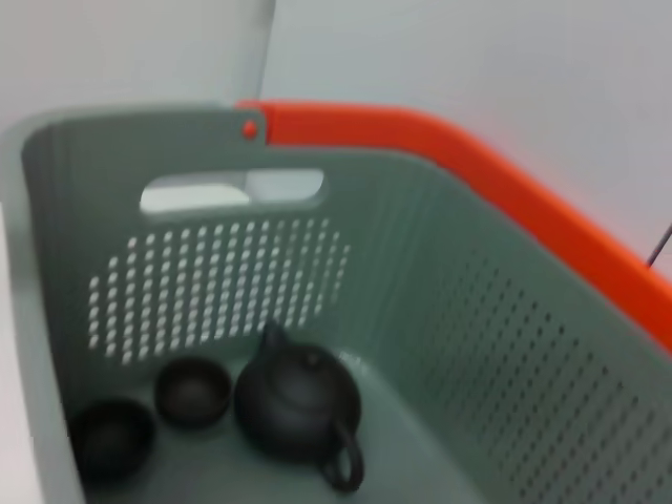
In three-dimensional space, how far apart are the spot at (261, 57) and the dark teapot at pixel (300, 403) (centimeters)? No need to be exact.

About 38 centimetres.

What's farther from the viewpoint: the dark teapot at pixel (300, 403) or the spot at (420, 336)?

The farther one is the spot at (420, 336).

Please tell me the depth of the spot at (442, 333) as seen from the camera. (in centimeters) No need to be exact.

That's 43 centimetres.

